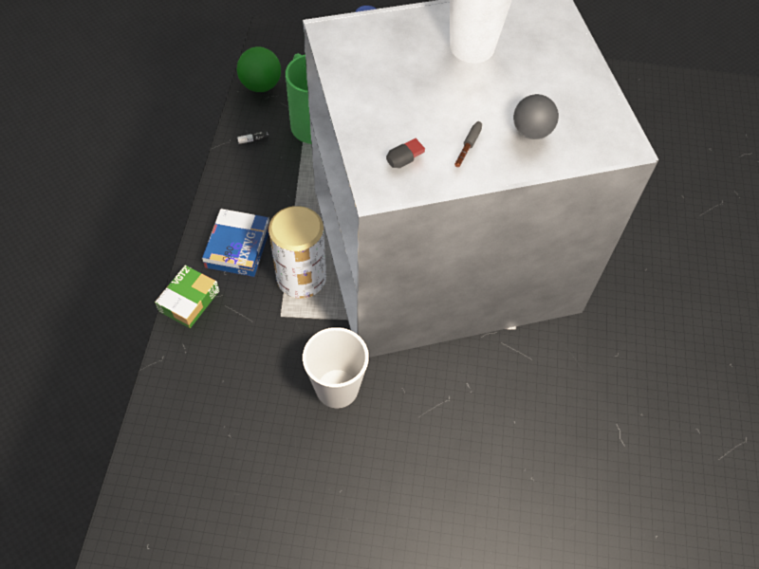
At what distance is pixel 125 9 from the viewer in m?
2.332

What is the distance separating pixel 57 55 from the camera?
223.2 centimetres

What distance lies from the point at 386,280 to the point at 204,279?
29.5cm

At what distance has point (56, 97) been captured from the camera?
215.2 cm

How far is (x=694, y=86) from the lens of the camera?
4.220ft

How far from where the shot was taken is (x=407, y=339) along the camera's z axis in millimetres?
1006

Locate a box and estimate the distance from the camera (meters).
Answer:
(187, 296), 1.035 meters

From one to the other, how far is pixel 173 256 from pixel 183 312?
91.8cm

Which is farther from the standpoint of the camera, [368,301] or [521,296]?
[521,296]

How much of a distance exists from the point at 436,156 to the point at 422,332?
27.4 centimetres

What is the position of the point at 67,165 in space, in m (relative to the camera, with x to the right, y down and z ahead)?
(-0.785, -0.300, 2.035)

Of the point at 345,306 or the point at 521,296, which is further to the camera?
the point at 345,306

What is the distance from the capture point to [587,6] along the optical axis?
2392 mm

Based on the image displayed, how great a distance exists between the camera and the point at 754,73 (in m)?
2.266

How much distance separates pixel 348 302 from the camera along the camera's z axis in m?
1.058

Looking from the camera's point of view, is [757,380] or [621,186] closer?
[621,186]

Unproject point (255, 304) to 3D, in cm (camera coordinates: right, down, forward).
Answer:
(-16.2, 2.7, 106.1)

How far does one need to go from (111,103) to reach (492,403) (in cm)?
156.0
